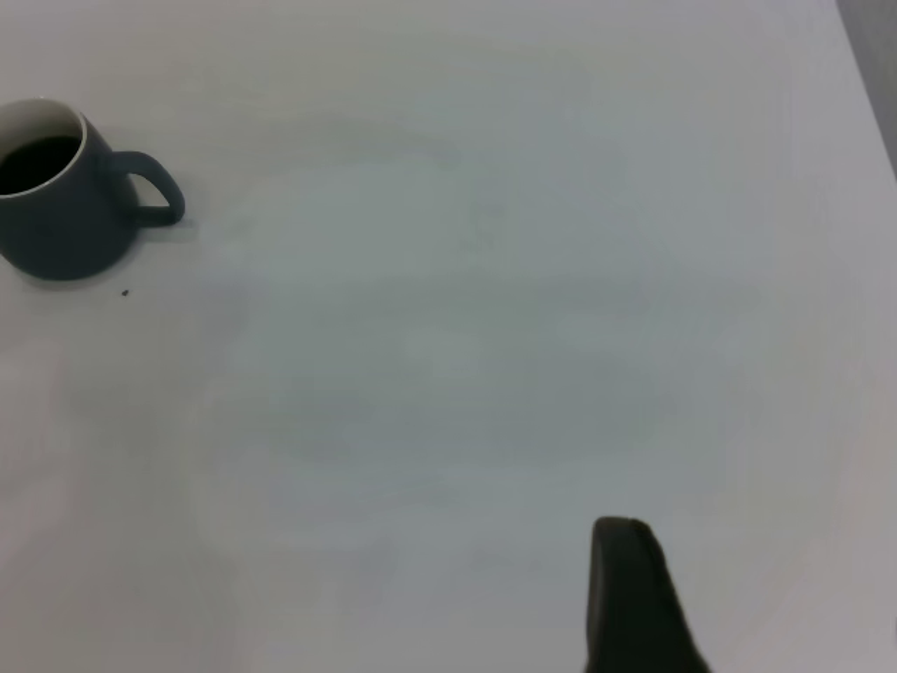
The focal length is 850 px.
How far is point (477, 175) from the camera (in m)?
0.611
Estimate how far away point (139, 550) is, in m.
0.482
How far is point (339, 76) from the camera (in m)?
0.656
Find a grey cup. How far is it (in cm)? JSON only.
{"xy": [62, 195], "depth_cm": 50.5}
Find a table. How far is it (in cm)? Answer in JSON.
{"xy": [492, 351], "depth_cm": 54.3}
